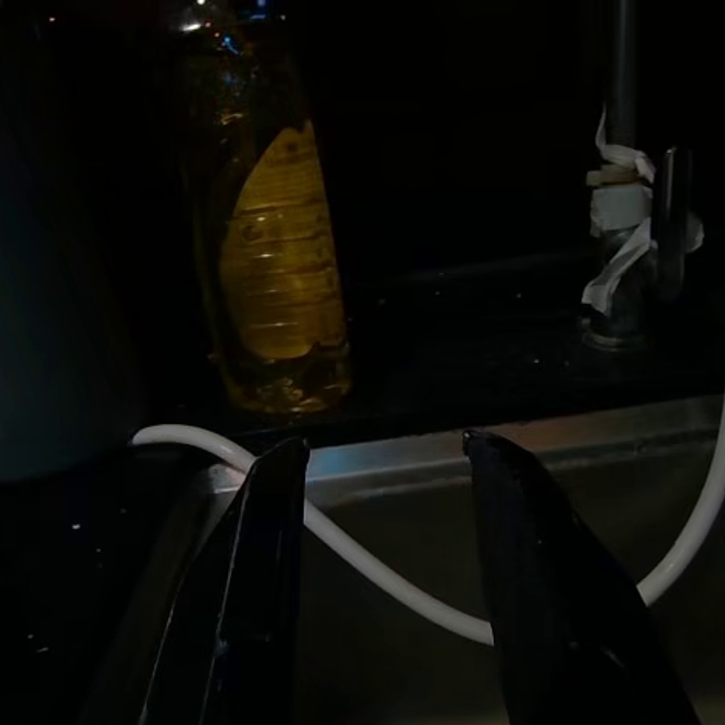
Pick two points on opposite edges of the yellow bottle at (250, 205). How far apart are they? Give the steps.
True size: about 7.6 cm
Edges: (193, 214), (324, 195)
Size in the image = sqrt((324 - 193)^2 + (214 - 195)^2) = 132 px
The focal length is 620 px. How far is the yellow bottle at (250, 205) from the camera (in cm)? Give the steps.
Distance from the camera = focal length * true size / size in the image = 620 * 7.6 / 132 = 35.7 cm
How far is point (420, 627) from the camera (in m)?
0.335
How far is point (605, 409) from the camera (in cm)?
34.0
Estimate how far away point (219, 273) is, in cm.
35.9
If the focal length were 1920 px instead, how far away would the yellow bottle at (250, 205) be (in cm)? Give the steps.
Distance from the camera = focal length * true size / size in the image = 1920 * 7.6 / 132 = 110.5 cm
